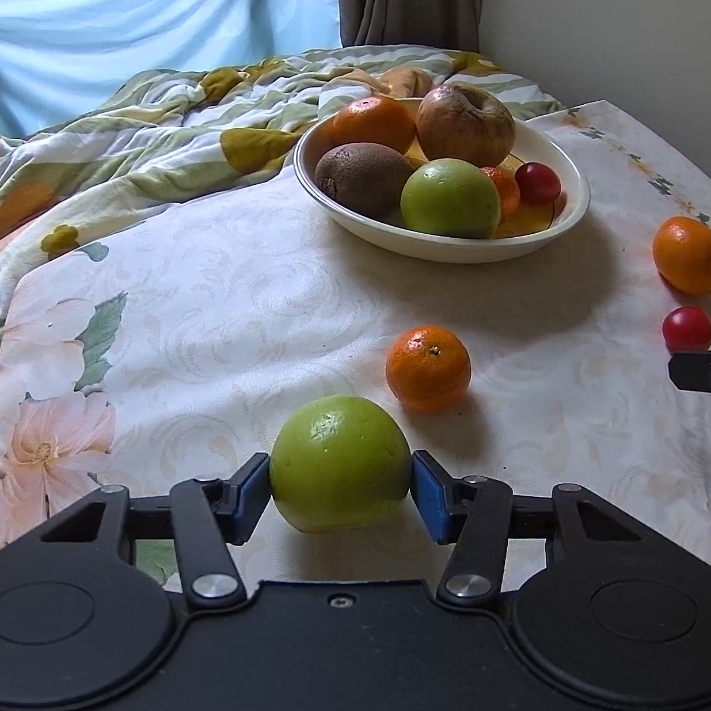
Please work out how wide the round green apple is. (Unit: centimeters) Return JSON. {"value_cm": 4.5}
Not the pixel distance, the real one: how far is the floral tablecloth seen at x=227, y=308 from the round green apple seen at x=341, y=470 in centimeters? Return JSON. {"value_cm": 13.7}
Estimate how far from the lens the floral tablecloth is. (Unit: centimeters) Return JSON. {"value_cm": 22.8}
